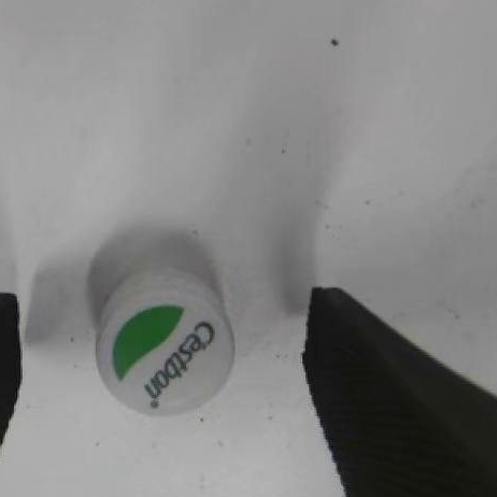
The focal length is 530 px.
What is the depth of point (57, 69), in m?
0.109
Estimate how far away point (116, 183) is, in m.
0.115
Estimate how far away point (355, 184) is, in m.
0.116
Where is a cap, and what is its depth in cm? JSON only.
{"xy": [162, 350], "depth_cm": 11.2}
